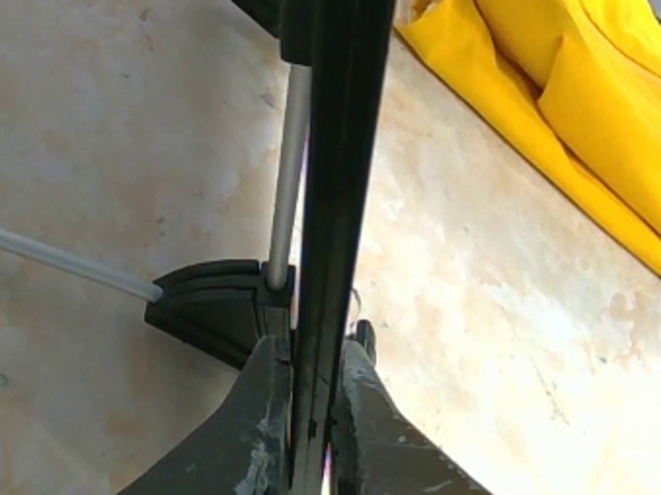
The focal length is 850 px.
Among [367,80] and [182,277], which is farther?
[182,277]

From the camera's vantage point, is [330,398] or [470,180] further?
[470,180]

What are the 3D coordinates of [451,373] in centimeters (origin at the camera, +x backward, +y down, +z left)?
(-32.1, 4.8, -4.6)

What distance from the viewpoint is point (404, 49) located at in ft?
1.40

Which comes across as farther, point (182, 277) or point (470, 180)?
point (470, 180)

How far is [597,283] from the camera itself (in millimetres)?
442

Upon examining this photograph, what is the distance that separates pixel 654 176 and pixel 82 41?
0.32 meters

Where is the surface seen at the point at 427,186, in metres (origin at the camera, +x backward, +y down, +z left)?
(-0.376, -0.027, -0.043)

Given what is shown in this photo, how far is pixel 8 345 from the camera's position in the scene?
0.674 ft

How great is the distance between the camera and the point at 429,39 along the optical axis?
1.375 feet

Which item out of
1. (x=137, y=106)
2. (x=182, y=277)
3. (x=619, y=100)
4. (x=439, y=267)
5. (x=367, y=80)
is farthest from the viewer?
(x=619, y=100)

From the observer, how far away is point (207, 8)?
33.0 centimetres

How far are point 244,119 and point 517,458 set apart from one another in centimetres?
16.5

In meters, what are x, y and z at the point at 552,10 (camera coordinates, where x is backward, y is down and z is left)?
(-0.408, -0.114, -0.107)

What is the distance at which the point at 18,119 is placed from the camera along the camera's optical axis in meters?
0.24

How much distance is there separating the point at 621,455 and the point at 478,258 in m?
0.11

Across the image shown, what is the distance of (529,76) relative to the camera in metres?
0.45

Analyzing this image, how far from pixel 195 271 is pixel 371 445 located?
12.4 centimetres

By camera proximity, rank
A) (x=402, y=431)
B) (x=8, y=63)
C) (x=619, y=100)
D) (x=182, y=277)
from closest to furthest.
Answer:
(x=402, y=431) < (x=182, y=277) < (x=8, y=63) < (x=619, y=100)

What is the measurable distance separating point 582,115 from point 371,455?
372 millimetres

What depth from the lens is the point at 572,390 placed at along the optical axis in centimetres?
37.4

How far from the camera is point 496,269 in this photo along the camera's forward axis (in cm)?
38.0

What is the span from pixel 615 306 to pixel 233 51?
24.4cm
